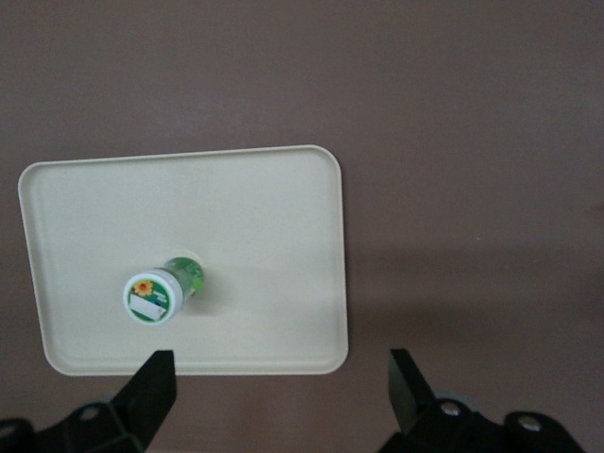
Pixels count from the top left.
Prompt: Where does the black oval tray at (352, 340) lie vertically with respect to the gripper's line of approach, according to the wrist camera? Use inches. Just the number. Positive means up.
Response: No black oval tray visible.

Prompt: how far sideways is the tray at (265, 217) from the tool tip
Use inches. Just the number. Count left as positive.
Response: +1.5

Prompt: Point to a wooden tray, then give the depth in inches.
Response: No wooden tray in view.

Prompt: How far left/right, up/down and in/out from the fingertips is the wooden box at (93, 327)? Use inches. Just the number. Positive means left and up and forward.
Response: Not in the image.

